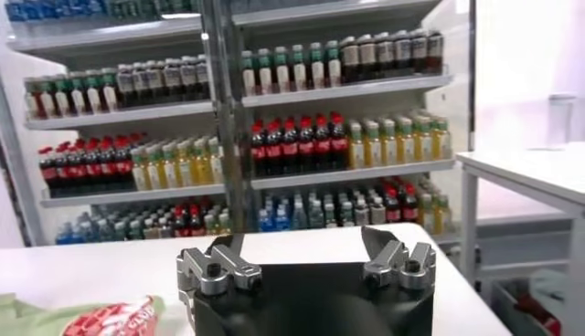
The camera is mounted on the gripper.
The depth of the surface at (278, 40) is 1.51 m.
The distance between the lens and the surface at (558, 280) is 1.02 m.
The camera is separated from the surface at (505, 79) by 1.73 m.
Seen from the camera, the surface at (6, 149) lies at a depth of 1.92 m.
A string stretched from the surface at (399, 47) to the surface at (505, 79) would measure 0.92 m.
